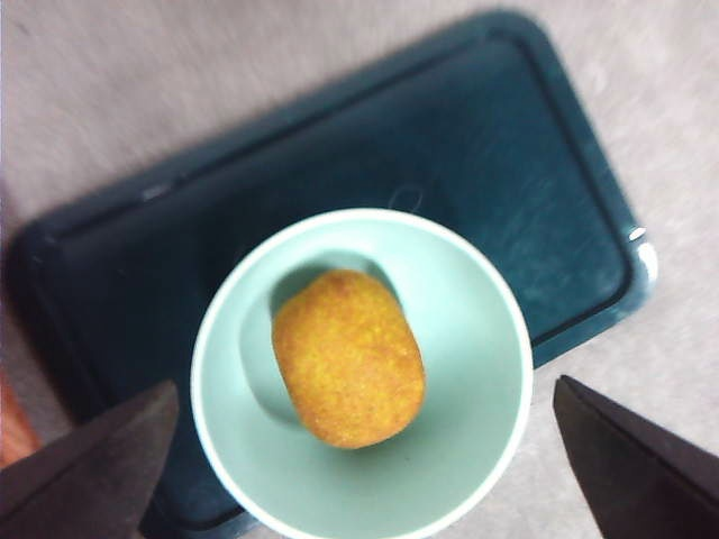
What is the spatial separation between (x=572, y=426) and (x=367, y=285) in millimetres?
112

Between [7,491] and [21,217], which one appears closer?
[7,491]

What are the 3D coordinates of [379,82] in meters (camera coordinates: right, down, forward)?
(0.005, -0.089, 0.241)

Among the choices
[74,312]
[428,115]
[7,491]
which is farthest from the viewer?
[428,115]

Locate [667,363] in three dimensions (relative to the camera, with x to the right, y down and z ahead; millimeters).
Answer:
(152, 47, 260)

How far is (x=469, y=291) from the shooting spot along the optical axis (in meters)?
0.207

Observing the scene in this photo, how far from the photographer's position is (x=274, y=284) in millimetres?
217

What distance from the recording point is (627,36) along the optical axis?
10.24 inches

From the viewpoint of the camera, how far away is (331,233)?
205mm

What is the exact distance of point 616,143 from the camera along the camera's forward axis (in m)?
0.258

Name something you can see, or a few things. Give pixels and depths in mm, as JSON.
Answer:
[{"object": "bowl", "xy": [476, 414], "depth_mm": 209}]

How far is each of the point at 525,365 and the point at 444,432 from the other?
4.7 centimetres

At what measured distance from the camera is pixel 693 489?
0.076m

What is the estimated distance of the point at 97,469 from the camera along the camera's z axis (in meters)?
0.092

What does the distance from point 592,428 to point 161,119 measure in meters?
0.216

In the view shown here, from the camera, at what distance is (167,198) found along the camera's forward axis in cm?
23.0

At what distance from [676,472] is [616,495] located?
0.066 ft

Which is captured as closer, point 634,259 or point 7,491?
point 7,491
